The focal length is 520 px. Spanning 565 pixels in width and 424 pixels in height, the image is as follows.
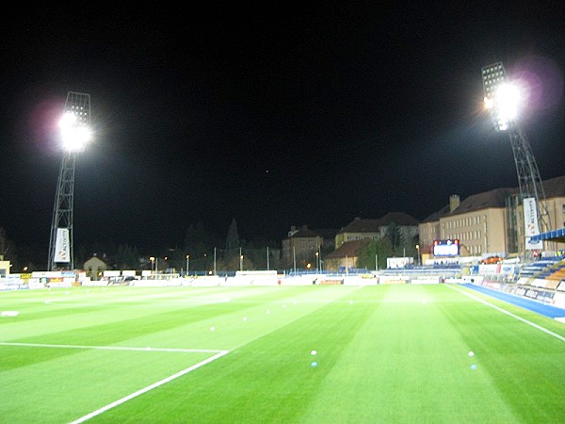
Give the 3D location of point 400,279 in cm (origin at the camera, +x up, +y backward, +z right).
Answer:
(-752, -5756, 1320)

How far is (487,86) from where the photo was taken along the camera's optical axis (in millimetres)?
47812

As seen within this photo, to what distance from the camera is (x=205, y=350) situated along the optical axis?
12.0 meters

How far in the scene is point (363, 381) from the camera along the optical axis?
859 cm

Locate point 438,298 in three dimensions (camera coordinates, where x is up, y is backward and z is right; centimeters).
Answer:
(-493, -2950, 892)

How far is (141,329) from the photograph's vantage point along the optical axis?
1641 centimetres

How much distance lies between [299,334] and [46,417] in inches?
332

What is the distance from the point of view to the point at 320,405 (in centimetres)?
716

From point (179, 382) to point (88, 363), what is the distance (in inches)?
116

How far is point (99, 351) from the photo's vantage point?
39.6 ft

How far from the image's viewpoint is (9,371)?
9.98 metres

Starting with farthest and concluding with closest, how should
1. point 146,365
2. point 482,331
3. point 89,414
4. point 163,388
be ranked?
point 482,331, point 146,365, point 163,388, point 89,414

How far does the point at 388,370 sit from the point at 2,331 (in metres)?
12.9

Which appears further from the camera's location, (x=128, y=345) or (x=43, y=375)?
(x=128, y=345)

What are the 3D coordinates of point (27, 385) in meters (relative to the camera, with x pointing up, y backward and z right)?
(-2.94, -8.72, -4.31)

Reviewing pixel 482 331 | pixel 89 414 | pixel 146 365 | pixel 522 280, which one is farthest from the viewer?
pixel 522 280

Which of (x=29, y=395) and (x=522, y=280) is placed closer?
(x=29, y=395)

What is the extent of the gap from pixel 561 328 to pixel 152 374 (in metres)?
11.8

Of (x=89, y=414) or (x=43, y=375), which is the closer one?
(x=89, y=414)

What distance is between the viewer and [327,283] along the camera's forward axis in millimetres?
59062

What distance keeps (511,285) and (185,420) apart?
31.3 m

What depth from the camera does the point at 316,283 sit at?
59844 millimetres

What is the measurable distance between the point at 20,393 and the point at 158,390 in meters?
2.19
